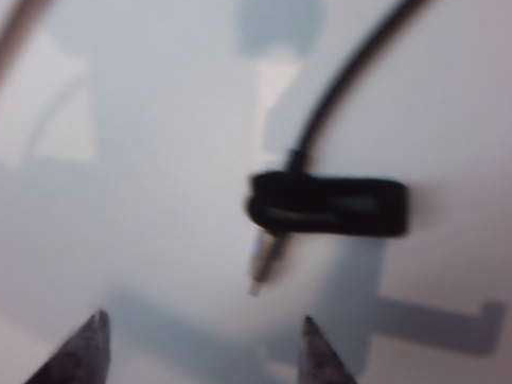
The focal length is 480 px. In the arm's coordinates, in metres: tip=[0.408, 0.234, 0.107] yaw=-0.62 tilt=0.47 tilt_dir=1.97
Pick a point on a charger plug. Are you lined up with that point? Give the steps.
Charger plug: at (264, 266)
Going straight down, the gripper lands at: (289, 216)
Gap right in the picture ~ -0.011 m
Gap up in the picture ~ -0.025 m
Picture right, in the arm's axes = (cos(yaw), sin(yaw)) = (cos(-0.62), sin(-0.62)) = (0.814, -0.581)
Picture up, in the arm's axes = (-sin(yaw), cos(yaw)) = (0.581, 0.814)
Move = gap right * picture right + gap up * picture up = -0.011 * (0.814, -0.581) + (-0.025) * (0.581, 0.814) = (-0.023, -0.014) m
Target = tip + move = (0.408, 0.234) + (-0.023, -0.014) = (0.385, 0.220) m
Length of the move = sqrt((-0.023)**2 + (-0.014)**2) = 0.027 m
Lined up (within 0.02 m)? 0.027 >= 0.02, so no
